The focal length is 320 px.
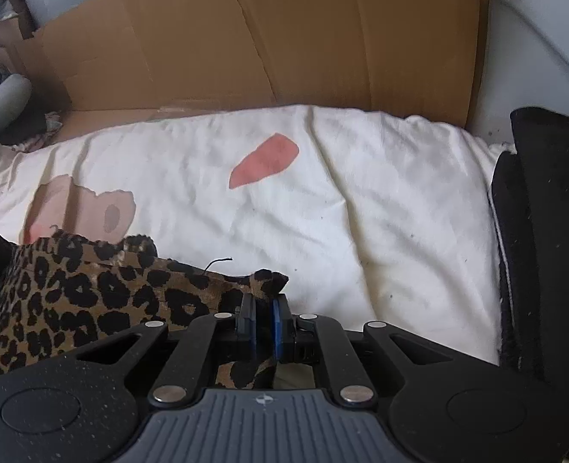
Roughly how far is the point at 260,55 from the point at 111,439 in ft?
1.187

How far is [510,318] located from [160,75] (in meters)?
0.488

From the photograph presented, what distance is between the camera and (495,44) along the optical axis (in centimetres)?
21.5

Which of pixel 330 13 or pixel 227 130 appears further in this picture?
pixel 227 130

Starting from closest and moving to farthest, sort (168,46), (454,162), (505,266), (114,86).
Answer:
(505,266) → (454,162) → (168,46) → (114,86)

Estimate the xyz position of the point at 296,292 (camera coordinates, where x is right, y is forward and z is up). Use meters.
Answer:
(0.008, 0.207, -0.040)

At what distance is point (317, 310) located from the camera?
0.196 m

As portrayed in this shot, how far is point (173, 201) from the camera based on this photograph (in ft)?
0.940

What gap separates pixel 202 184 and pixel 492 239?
0.836ft

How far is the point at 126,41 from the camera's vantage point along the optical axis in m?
0.365

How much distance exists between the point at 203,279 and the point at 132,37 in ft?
1.326

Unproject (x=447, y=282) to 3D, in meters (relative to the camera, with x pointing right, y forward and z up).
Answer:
(0.107, 0.189, -0.034)

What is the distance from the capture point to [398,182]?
243 millimetres

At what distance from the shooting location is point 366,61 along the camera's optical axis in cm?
27.7

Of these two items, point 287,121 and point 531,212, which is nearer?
point 531,212

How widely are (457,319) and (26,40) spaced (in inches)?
32.34

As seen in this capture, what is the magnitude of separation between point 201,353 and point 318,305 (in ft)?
0.447

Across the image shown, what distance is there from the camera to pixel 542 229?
170mm

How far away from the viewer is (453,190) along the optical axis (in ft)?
0.741

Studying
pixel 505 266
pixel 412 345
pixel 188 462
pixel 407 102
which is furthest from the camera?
pixel 407 102

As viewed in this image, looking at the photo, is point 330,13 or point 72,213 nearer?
point 330,13

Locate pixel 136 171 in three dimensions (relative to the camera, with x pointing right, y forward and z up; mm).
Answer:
(-167, 329, 67)
